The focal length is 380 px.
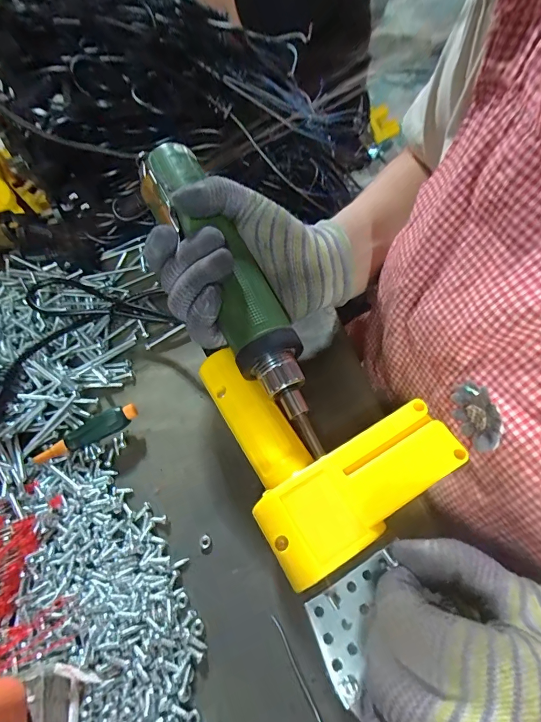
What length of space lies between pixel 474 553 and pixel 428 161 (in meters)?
0.29

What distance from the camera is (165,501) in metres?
0.26

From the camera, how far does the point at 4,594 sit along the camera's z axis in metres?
0.22

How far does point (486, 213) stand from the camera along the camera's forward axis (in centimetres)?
19.8

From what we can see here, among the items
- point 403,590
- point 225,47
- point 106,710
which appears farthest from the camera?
point 225,47

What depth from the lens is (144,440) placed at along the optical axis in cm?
28.3

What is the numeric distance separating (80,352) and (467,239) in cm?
30.1

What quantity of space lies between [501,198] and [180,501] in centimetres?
25.4

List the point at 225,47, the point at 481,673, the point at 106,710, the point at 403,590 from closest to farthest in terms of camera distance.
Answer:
the point at 481,673
the point at 403,590
the point at 106,710
the point at 225,47

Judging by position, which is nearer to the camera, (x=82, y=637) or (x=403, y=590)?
(x=403, y=590)

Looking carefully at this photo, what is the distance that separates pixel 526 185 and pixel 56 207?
376 millimetres

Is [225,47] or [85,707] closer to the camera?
[85,707]

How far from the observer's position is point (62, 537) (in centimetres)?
24.1

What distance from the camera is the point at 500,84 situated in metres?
0.19

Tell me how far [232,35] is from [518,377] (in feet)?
1.56

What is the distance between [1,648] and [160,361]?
20.1 cm

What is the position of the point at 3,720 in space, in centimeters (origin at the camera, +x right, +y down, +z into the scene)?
(-10.7, 14.5, 15.3)

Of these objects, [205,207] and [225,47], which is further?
[225,47]

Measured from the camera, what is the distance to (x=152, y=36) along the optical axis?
0.36 m

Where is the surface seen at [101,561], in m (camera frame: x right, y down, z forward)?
(-0.103, 0.122, 0.232)

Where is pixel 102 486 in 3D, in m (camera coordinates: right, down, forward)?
(-0.116, 0.086, 0.263)

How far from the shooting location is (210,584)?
223mm

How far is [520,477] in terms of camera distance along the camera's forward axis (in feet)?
0.60
